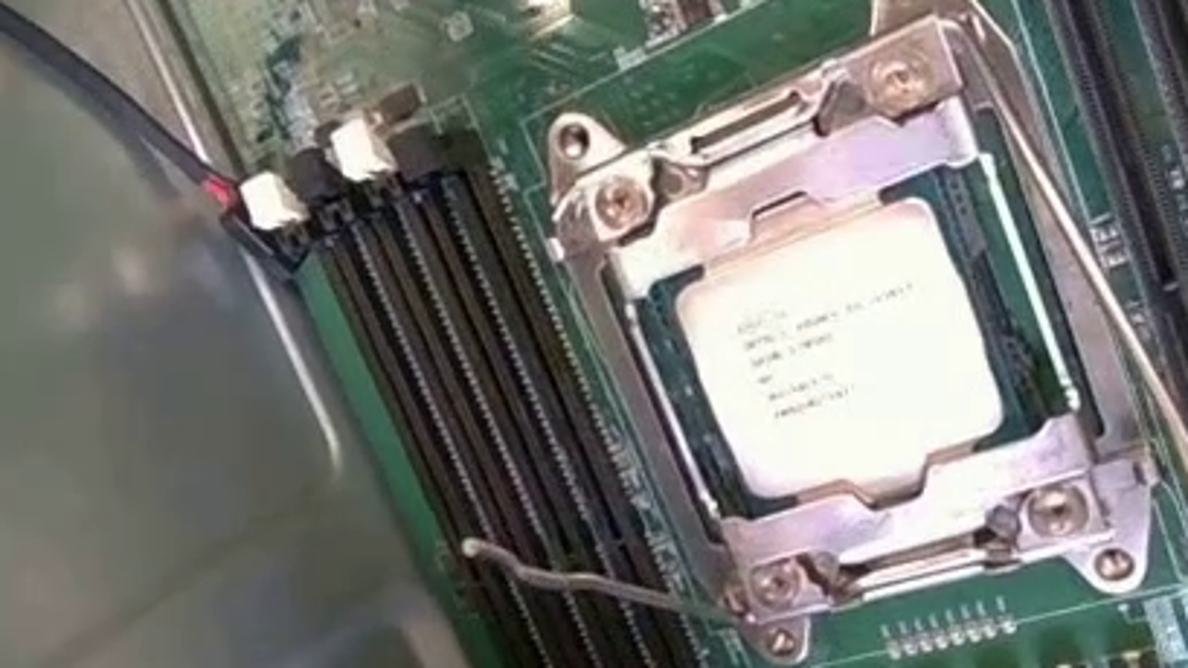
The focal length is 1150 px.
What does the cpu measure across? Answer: about 4.2 cm
